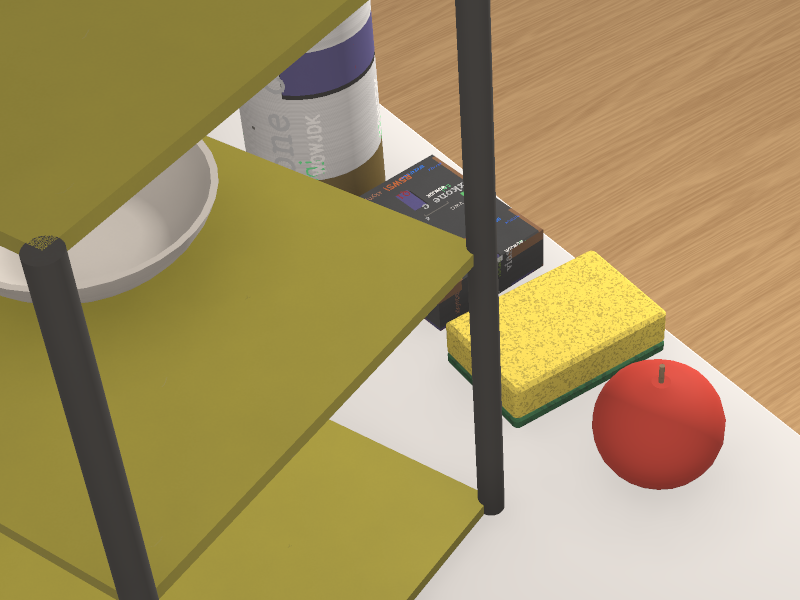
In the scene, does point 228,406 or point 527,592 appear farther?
point 527,592

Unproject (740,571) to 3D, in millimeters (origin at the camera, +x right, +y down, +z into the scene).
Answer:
(151, 121, 738)

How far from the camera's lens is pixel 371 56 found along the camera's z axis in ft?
2.870

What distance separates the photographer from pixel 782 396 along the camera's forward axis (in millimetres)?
2024

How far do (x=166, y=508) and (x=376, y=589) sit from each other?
0.604 feet

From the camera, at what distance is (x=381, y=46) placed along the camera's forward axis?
2.623 metres

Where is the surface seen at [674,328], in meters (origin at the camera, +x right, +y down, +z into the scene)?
(0.350, 0.036, 2.121)

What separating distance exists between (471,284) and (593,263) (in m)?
0.192

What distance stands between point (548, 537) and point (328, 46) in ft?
0.890

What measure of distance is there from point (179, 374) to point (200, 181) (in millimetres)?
91

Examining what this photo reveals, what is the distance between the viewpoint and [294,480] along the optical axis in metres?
0.785

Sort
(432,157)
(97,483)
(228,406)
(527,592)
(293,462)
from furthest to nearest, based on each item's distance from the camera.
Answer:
(432,157) > (293,462) > (527,592) > (228,406) > (97,483)

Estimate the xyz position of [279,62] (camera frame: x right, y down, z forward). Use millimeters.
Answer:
(-36, -72, 501)

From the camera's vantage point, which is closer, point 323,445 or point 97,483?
point 97,483

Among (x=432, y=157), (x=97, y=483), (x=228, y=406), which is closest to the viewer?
(x=97, y=483)

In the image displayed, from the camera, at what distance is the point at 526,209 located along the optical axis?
231.1cm

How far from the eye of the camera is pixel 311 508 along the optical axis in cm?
77.2

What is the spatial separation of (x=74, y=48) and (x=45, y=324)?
0.335ft

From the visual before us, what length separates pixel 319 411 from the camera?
0.604m

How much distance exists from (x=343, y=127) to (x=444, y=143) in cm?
156.2

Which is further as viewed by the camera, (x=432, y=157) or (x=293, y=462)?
(x=432, y=157)

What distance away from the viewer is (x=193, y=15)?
51.9 cm

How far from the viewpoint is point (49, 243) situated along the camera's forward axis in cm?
44.2
